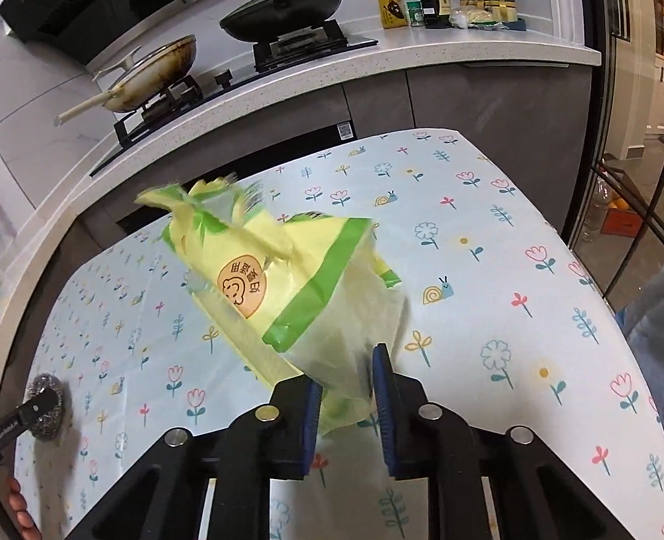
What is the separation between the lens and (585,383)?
4.03 inches

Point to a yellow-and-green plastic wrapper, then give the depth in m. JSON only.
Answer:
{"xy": [288, 295], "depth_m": 0.094}

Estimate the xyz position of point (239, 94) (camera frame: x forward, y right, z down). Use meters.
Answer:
(0.451, -0.167, -0.311)

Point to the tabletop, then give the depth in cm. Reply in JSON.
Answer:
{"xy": [507, 305], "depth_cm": 14.6}

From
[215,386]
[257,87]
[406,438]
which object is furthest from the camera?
[257,87]

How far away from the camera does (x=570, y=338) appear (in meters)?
0.120

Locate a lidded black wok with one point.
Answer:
[288, 3]

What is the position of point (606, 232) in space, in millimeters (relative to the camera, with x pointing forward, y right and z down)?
(762, 1008, -154)

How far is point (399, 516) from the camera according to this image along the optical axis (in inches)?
3.78

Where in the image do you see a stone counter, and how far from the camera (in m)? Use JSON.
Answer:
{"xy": [444, 52], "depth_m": 0.411}

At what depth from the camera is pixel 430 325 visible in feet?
0.506

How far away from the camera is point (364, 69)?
43.7 cm

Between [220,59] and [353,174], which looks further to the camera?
[220,59]

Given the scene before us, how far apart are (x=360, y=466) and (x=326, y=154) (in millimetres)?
298

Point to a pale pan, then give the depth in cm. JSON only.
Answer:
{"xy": [152, 76], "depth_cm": 53.0}

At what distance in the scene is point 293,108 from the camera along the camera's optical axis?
492 millimetres

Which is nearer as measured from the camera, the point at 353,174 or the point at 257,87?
the point at 353,174

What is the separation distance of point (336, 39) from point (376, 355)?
747 millimetres

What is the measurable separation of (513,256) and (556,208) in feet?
2.731

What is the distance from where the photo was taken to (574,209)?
733 mm

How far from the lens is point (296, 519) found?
106mm

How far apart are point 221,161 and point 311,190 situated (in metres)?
0.367
